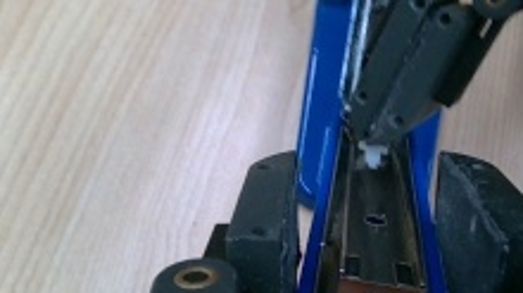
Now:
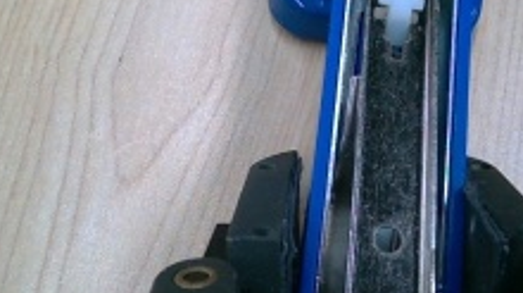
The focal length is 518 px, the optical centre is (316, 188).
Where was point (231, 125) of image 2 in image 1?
hidden
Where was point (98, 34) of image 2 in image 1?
[183, 209]
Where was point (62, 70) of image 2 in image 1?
[161, 233]
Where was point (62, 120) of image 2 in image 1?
[161, 265]
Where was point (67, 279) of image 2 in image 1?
out of view
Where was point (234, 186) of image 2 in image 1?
out of view
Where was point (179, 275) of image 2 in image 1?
on the gripper
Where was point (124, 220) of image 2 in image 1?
out of view
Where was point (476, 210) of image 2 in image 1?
on the gripper
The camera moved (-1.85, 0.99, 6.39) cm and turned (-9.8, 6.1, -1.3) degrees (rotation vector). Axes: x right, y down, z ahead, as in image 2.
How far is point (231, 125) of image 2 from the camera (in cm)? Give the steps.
In image 1: hidden, so can't triangulate
Depth by eye ≈ 11.7 cm
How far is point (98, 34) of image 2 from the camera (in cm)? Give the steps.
In image 1: (183, 209)
Lens distortion: small
With the camera's turn undone = (183, 209) rotated by (9.8, -6.1, 1.3) degrees = (121, 115)
Shift in y = 115 - 34 = 81 px
Pixels from centre = 115 - 188 = -73 px
Depth = (focal length * move down - pixels from centre * move ahead) / shift = (518 * 0.99 - (-73) * 6.39) / 81 = (512.82 - (-466.47)) / 81 = 979.29 / 81 = 12.1 cm
